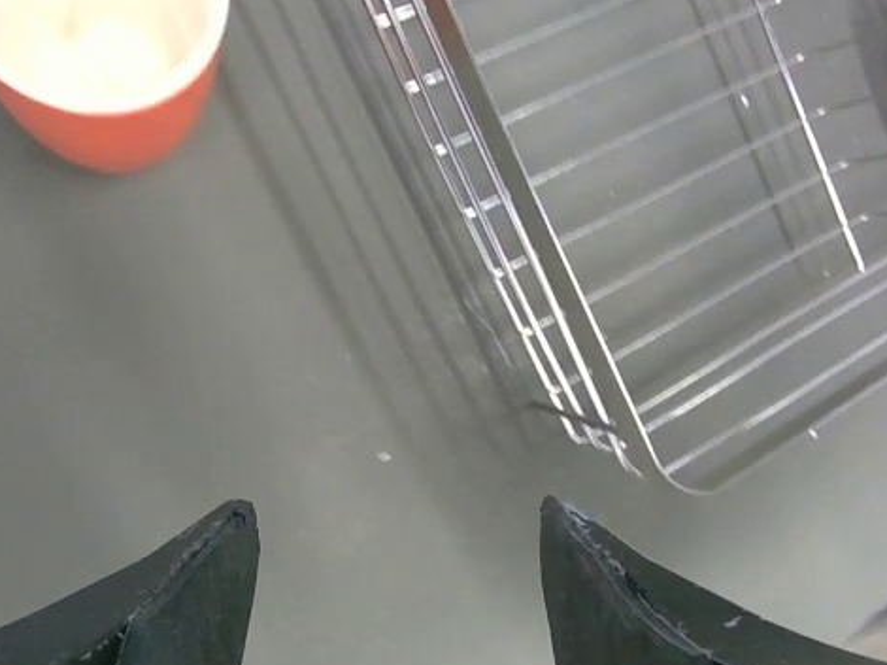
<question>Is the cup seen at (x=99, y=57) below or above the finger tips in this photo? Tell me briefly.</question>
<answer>In the photo, the cup seen at (x=99, y=57) is above the finger tips.</answer>
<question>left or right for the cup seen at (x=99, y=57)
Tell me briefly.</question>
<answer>Relative to the gripper, the cup seen at (x=99, y=57) is on the left.</answer>
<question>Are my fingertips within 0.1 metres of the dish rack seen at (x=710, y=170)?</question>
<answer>no</answer>
